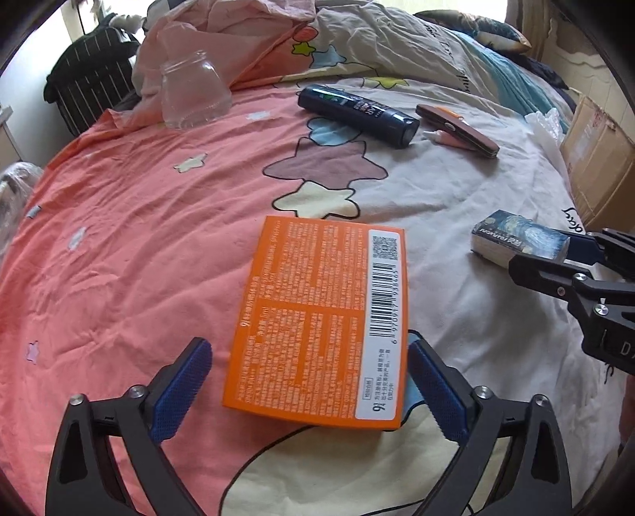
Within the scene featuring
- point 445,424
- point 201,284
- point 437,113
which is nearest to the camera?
point 445,424

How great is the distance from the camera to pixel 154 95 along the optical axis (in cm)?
25.7

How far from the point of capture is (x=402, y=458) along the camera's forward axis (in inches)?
3.46

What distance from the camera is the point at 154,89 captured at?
255 mm

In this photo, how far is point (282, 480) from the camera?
0.284 feet

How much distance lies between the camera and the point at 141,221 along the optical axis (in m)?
0.16

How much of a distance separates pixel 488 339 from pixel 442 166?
0.15 m

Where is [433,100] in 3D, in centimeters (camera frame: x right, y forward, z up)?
(19.1, 26.8, 26.1)

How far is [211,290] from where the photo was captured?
0.440ft

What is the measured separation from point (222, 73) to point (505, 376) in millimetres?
463

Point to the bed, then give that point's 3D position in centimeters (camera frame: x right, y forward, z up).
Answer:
[131,237], at (-14.1, 15.7, 2.7)

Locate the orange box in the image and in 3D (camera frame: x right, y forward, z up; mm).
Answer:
(317, 322), at (4, 101, -21)

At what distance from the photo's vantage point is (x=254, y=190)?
6.77 inches

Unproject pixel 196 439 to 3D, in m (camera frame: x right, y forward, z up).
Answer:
(-0.059, 0.096, -0.088)

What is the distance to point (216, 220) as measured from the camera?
0.16 meters

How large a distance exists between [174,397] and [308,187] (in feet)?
0.51

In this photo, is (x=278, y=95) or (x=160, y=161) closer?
(x=160, y=161)

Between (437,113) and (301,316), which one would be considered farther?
(437,113)

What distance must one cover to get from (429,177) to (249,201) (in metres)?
0.15
